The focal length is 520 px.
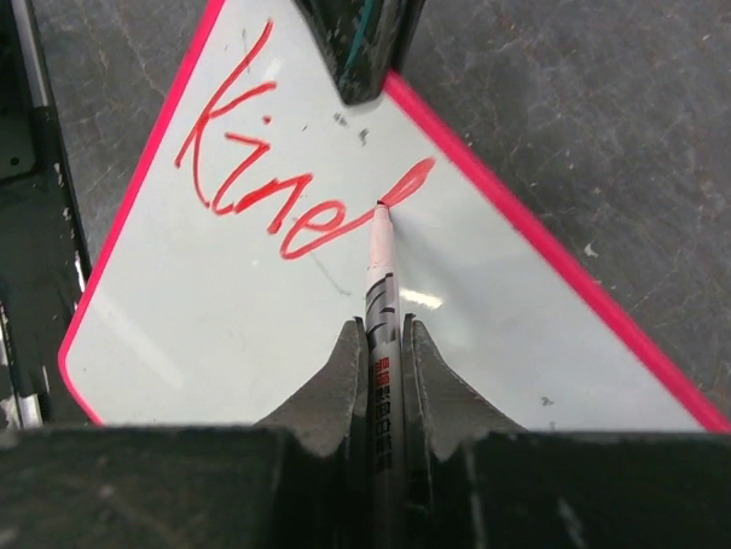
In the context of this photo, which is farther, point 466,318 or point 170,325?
point 170,325

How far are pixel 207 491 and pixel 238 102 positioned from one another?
0.186 metres

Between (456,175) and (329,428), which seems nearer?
(329,428)

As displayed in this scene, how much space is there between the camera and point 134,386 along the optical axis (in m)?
0.306

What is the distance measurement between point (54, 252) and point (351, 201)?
0.297m

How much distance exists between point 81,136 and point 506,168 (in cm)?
31.9

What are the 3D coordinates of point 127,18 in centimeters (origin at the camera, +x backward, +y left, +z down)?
(-41.2, 18.3, -19.8)

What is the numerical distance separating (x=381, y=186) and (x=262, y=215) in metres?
0.057

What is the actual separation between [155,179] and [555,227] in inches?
10.66

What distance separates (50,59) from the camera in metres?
0.411

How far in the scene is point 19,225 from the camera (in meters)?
0.391

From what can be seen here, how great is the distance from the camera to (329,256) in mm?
201

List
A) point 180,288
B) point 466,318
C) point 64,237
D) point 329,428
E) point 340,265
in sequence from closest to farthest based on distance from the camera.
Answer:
point 329,428, point 466,318, point 340,265, point 180,288, point 64,237

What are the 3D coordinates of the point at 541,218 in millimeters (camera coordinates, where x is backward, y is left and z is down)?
(-377, -130, -41)

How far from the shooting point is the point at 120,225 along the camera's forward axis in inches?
10.24

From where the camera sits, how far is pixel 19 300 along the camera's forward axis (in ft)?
1.258

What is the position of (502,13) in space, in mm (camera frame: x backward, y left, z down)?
(-400, -107, -204)

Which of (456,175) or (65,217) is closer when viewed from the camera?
(456,175)

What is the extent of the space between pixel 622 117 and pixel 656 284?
0.129 metres

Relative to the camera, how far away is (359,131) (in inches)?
6.90

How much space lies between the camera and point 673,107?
0.384 meters

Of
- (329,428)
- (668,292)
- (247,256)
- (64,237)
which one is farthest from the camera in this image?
(64,237)

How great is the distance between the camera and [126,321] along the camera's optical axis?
286 millimetres
